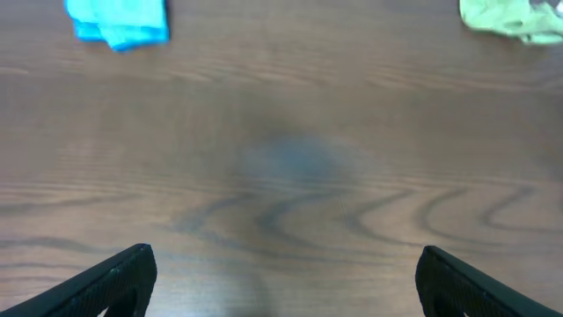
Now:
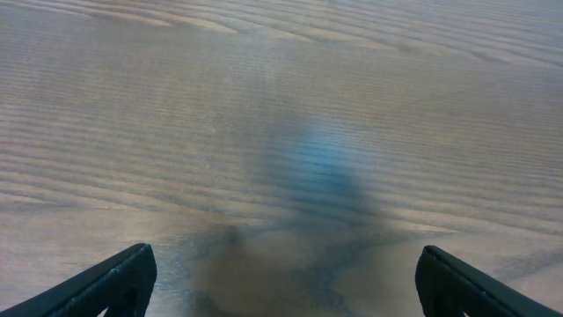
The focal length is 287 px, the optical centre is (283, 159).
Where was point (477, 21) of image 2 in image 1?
[369, 56]
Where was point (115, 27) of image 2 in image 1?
[135, 83]
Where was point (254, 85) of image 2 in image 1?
[227, 117]
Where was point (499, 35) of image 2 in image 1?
[382, 66]
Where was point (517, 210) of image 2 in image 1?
[373, 178]
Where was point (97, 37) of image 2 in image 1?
[125, 92]
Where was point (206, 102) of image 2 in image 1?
[199, 131]
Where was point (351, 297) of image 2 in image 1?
[283, 227]
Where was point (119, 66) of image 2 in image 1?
[143, 111]
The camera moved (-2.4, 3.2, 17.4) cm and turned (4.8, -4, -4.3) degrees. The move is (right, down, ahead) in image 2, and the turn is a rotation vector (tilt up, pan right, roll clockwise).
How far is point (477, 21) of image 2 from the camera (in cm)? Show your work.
Same point in image 1: (369, 56)
Lens distortion: small
Without the rotation = (369, 56) rotated by (-4.8, 4, 4.3) degrees = (395, 88)
Shift in x = 395 - 477 = -82 px
Pixels from centre = 395 - 283 = 112 px
Depth = (focal length × move right - pixels from centre × move ahead) / shift = (287 × (-2.4) - 112 × 17.4) / (-82) = (-688.8 - 1948.8) / (-82) = -2637.6 / (-82) = 32.2 cm
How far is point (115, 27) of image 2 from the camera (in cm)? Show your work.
Same point in image 1: (135, 83)
Lens distortion: small
Without the rotation = (135, 83) rotated by (-4.8, 4, 4.3) degrees = (167, 101)
Shift in y = 101 - 27 = 74 px
Pixels from centre = 101 - 159 = -58 px
Depth = (focal length × move down - pixels from centre × move ahead) / shift = (287 × 3.2 - (-58) × 17.4) / 74 = (918.4 - (-1009.2)) / 74 = 1927.6 / 74 = 26.0 cm
